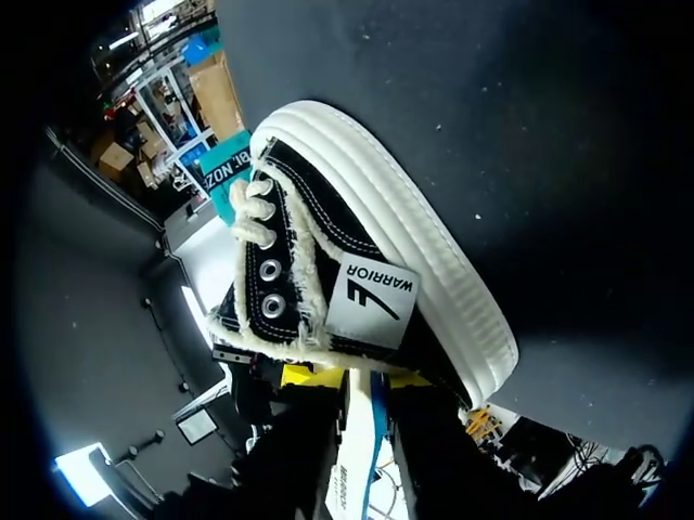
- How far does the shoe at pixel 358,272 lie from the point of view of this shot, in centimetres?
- Somewhere near 9.8 cm.
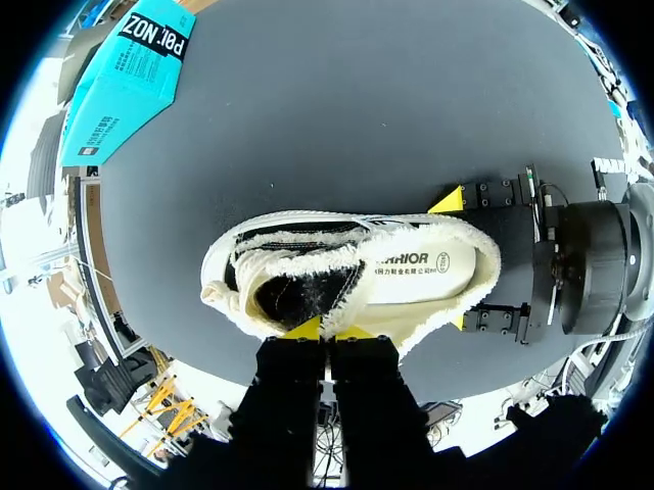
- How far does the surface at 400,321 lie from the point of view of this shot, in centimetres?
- Somewhere near 14.2 cm.
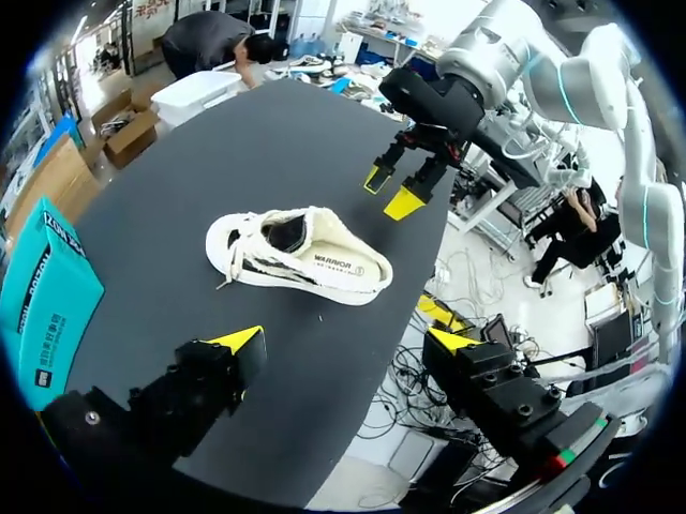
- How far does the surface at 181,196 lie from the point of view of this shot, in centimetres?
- Somewhere near 32.8 cm.
